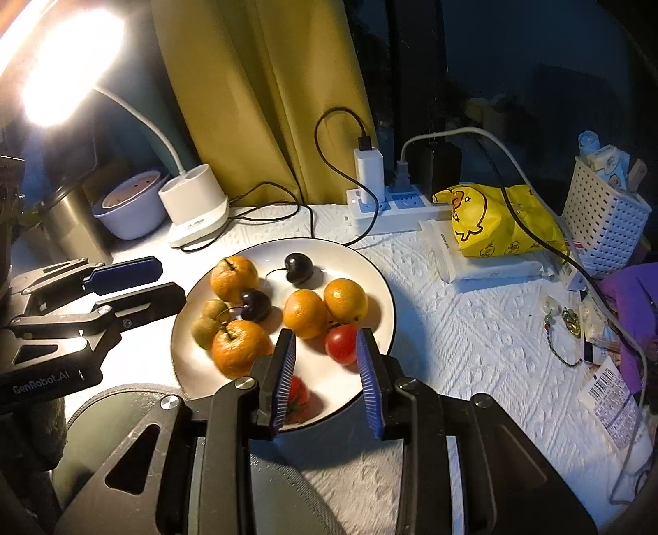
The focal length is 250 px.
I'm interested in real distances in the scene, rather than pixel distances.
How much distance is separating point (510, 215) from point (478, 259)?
52 mm

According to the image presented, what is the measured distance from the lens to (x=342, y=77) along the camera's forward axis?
0.21m

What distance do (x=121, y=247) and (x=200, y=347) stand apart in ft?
1.04

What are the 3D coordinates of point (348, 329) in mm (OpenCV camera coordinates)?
(15, 40, 166)

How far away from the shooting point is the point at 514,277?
203 millimetres

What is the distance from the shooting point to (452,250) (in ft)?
0.72

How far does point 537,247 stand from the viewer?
184mm

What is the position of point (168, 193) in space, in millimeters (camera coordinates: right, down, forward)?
(-226, -109, 303)

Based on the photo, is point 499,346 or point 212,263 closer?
point 499,346

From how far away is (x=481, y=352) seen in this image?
0.530 ft

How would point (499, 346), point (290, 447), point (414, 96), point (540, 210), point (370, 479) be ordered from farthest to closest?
point (414, 96), point (540, 210), point (499, 346), point (290, 447), point (370, 479)

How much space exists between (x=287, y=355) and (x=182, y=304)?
0.228 feet

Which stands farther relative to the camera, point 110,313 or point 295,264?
point 295,264

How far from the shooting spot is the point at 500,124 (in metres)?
0.27

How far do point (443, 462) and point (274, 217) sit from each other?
335 millimetres

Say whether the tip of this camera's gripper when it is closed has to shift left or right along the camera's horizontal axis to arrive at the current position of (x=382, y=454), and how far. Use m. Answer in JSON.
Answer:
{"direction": "right", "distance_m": 0.034}

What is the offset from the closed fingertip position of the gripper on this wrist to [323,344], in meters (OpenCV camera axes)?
(-0.003, 0.020, 0.054)

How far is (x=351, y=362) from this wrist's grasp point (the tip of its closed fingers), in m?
0.05

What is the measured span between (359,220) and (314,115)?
0.449ft

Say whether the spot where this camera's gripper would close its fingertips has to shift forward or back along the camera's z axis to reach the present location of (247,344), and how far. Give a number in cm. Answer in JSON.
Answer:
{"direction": "forward", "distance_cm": 2.3}

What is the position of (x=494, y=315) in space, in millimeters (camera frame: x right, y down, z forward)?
(146, 40, 181)

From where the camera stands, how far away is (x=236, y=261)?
20.9cm

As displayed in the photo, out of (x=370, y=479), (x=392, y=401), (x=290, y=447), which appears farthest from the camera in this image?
(x=290, y=447)

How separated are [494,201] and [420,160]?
104mm

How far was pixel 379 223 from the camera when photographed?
27.1 cm

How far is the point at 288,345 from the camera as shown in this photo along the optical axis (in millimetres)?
106
